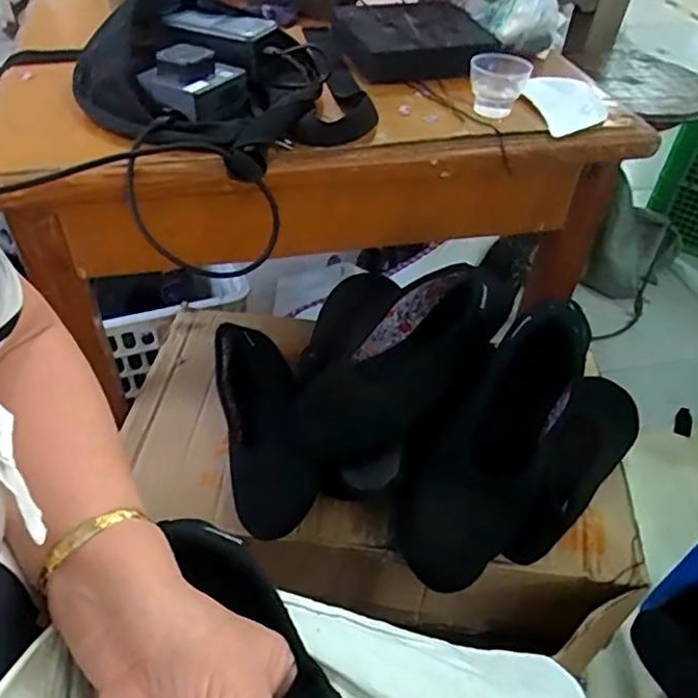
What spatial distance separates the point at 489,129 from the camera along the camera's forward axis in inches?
22.10

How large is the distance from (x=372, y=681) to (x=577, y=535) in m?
0.329

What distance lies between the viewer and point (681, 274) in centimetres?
138.4

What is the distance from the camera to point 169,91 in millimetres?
535

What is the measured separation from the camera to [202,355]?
0.781m

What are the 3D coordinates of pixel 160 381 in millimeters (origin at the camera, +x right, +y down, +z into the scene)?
(-225, 39, 724)

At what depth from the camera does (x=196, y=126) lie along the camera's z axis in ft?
1.719

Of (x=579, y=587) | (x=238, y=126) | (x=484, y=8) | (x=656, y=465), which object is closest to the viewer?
(x=238, y=126)

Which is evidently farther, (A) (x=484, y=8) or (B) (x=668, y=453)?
(B) (x=668, y=453)

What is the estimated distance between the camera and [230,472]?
626 mm

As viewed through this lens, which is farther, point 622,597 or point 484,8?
point 484,8

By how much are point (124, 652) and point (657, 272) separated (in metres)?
1.393

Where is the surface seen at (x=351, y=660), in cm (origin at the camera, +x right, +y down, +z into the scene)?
(0.1, 18.2, 35.3)

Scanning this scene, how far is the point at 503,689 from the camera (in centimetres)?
35.7

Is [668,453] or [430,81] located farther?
[668,453]

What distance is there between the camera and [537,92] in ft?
1.979

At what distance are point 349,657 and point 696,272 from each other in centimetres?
136.5

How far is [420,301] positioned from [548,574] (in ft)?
0.959

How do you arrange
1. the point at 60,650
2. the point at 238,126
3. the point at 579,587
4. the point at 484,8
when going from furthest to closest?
the point at 484,8
the point at 579,587
the point at 238,126
the point at 60,650

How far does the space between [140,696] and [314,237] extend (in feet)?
1.383

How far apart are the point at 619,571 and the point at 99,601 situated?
49.6cm

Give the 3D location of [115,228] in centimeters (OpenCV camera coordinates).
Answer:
(-21.0, -10.8, 55.0)

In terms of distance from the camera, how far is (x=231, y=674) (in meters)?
0.263
